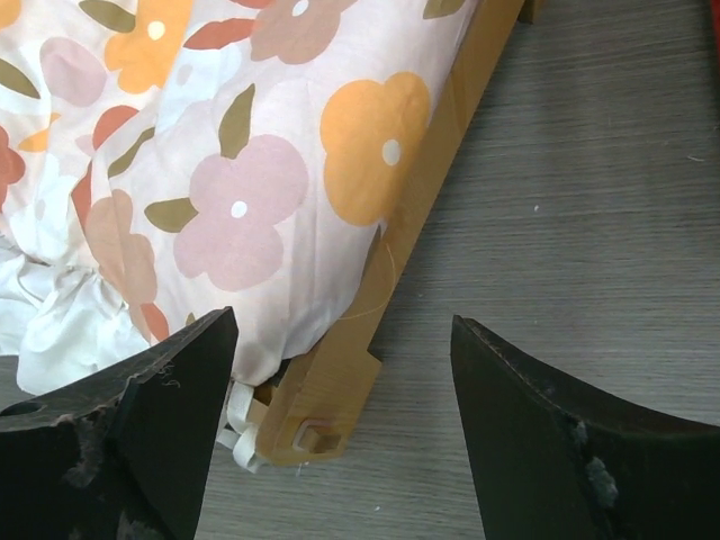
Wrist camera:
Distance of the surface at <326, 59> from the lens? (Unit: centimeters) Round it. Roughly 19 centimeters.
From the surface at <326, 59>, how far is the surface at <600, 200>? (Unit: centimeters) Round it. About 20 centimeters, straight-line.
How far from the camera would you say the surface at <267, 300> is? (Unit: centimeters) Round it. Maybe 18 centimeters.
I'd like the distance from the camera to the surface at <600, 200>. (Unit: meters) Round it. Close to 0.30 meters.
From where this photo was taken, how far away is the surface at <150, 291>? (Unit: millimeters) Around 202 millimeters.
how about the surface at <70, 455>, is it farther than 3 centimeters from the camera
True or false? True
